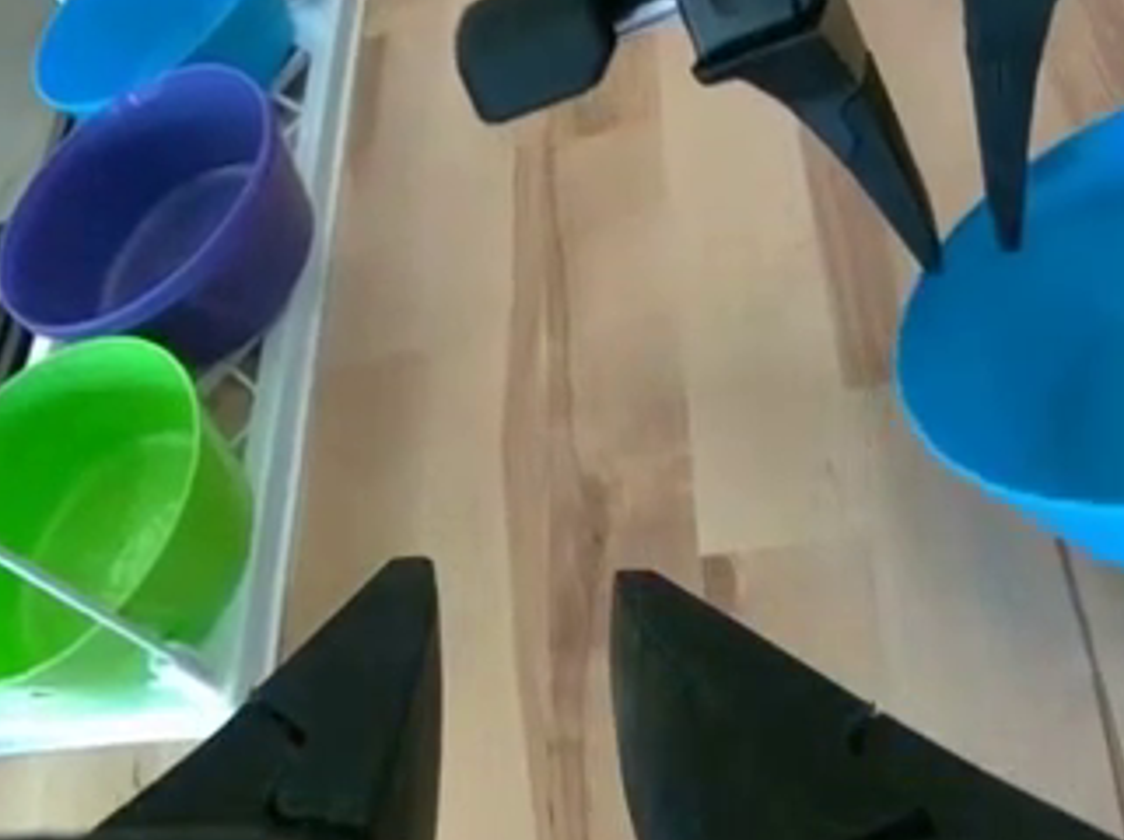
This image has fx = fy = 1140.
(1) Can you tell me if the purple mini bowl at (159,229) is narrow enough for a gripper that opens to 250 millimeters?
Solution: yes
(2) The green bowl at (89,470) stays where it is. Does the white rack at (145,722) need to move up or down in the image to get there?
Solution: up
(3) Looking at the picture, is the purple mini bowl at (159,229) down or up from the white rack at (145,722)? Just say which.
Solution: up
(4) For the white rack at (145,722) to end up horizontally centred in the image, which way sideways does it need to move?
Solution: right
